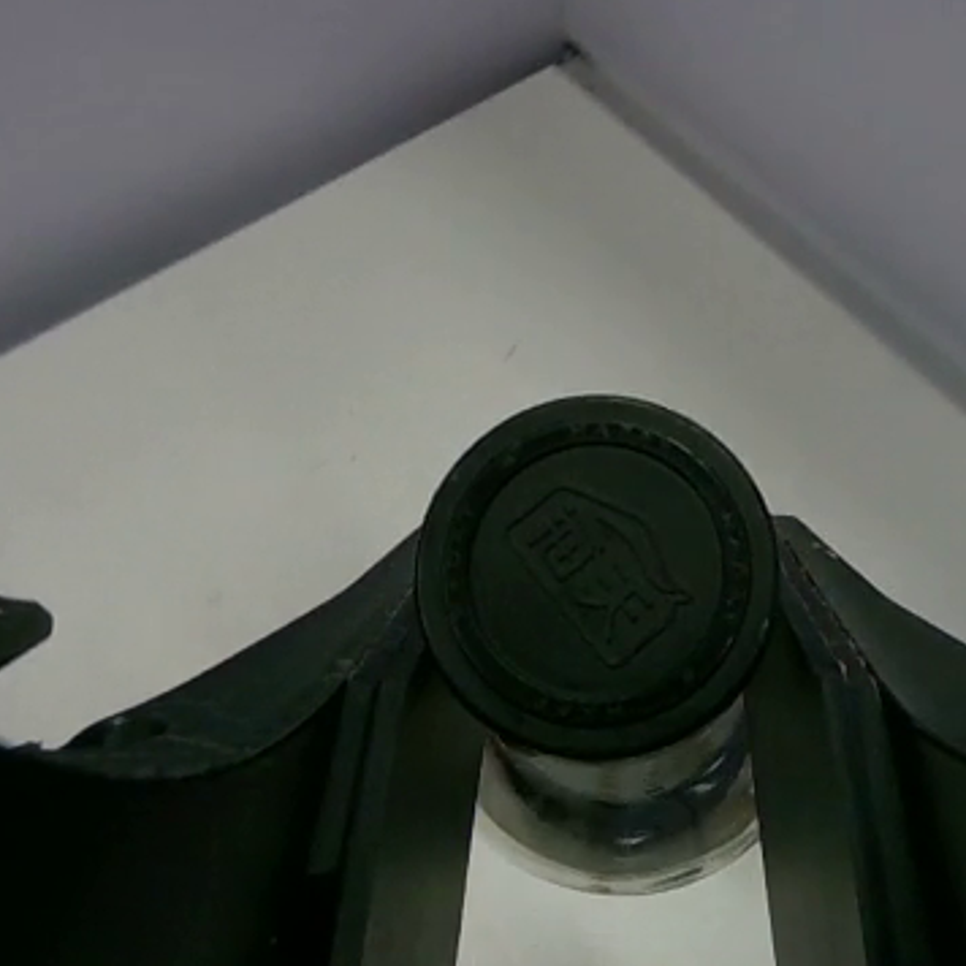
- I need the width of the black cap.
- 31 millimeters
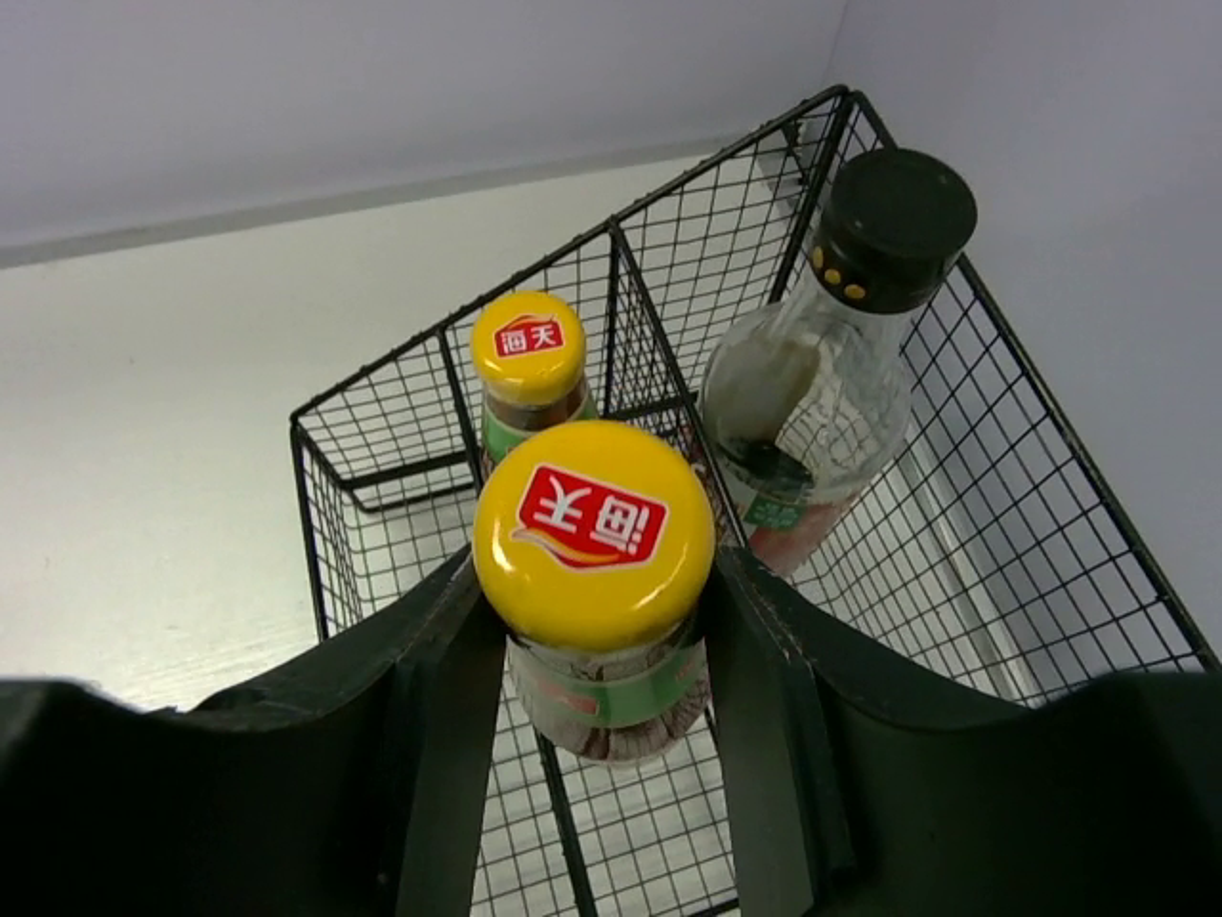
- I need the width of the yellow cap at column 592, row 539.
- 33 millimeters
